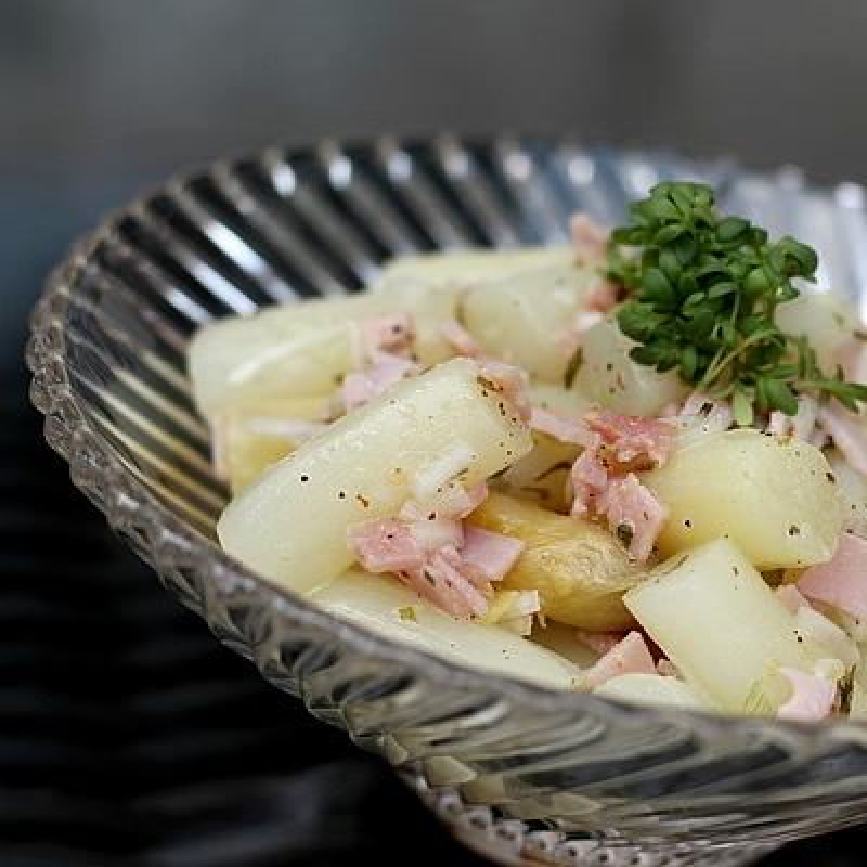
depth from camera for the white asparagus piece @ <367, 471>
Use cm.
33.3 centimetres
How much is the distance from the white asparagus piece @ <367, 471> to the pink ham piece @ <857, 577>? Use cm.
6.5 centimetres
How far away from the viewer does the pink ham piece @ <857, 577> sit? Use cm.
34.1 centimetres
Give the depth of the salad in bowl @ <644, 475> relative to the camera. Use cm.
34.1 centimetres
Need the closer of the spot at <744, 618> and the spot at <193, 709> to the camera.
the spot at <744, 618>
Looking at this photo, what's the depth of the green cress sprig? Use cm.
35.5 centimetres
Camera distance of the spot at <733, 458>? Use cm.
33.6 centimetres
